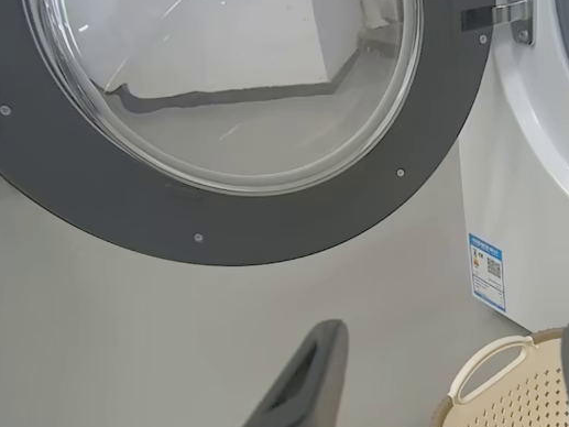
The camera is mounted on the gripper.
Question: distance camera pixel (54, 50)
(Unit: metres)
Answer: Estimated at 0.427 metres.

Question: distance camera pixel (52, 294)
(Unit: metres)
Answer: Estimated at 1.060 metres.

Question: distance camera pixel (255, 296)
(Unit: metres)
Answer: Estimated at 0.898 metres.

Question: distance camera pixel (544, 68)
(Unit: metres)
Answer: Estimated at 0.481 metres.

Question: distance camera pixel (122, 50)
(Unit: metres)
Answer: Estimated at 0.418 metres.

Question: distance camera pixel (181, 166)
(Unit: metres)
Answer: Estimated at 0.479 metres.

